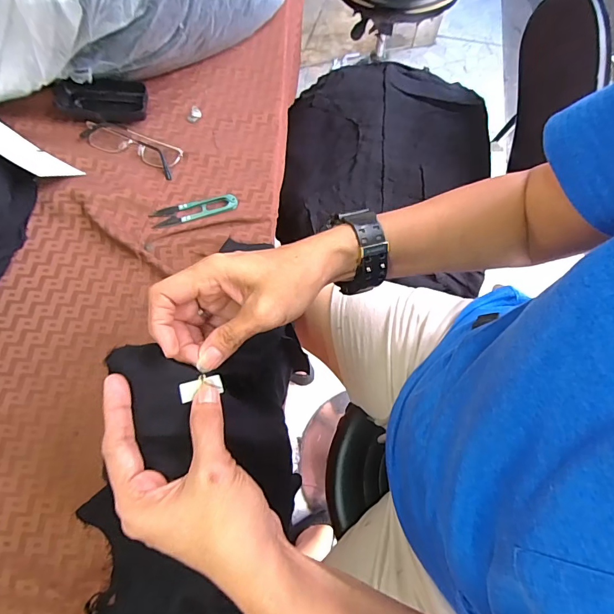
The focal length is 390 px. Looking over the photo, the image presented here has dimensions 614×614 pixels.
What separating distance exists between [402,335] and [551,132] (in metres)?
0.289

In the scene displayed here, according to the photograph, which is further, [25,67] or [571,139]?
[25,67]

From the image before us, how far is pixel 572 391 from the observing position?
234mm

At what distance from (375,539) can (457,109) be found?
65.8 centimetres

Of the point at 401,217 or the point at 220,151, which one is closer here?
the point at 401,217

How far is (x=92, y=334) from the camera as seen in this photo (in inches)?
16.29

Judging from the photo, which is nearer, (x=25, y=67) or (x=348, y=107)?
(x=25, y=67)

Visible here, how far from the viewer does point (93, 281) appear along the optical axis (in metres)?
0.435

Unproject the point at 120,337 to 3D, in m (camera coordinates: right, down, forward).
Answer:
(-0.198, 0.032, 0.413)

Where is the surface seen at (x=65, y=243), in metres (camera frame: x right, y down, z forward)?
(-0.278, -0.074, 0.449)

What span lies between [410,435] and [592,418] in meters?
0.214

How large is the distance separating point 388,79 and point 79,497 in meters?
0.733

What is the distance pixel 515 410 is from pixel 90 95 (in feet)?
1.964

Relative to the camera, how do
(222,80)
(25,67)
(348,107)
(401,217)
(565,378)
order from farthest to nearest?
(348,107) > (222,80) > (25,67) > (401,217) > (565,378)

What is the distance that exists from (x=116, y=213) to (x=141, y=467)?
0.319 m

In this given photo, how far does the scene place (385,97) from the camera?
65.8 centimetres

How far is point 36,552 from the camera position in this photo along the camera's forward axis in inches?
13.45

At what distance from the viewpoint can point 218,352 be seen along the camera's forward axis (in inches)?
11.09

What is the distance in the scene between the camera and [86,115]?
1.605 ft

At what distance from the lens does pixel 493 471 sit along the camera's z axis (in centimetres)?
28.6

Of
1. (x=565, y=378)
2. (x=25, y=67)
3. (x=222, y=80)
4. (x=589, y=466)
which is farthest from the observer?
(x=222, y=80)

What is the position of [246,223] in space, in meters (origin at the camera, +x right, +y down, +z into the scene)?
(-0.073, -0.100, 0.468)

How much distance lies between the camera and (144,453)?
0.831 ft
